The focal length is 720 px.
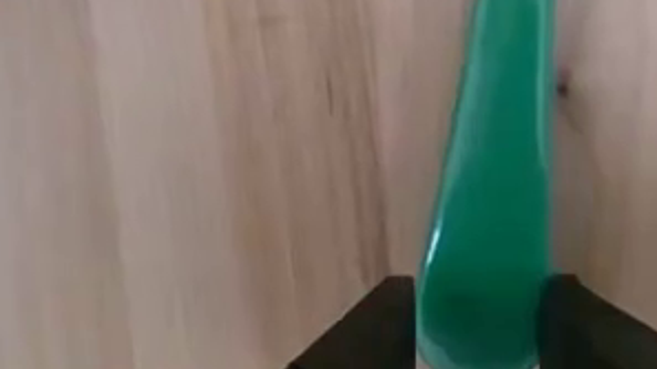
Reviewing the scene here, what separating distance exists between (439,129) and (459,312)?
30mm

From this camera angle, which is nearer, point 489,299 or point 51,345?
point 489,299

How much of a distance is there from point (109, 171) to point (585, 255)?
0.082m

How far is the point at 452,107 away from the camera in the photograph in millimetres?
117

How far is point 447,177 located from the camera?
11.2 cm

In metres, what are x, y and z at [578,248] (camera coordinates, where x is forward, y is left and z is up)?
(0.116, -0.041, -0.011)

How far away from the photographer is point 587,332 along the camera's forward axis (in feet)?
0.262

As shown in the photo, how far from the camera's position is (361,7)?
0.118 meters

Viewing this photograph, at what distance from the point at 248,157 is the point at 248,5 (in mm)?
25

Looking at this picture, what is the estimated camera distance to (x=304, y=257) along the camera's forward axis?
0.412 ft

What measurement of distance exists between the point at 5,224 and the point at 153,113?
0.034 metres

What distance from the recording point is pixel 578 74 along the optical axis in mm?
112

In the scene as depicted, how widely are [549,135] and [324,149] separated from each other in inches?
1.46

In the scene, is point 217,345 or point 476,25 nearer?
point 476,25

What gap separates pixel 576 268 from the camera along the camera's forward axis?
0.117 meters

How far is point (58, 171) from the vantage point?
0.132m

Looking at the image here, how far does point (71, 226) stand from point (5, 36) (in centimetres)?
3.4

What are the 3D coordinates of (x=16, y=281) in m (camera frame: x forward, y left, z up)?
(0.136, 0.055, -0.017)

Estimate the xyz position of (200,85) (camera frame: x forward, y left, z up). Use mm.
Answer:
(125, 21, 17)

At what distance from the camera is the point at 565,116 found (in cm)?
11.4
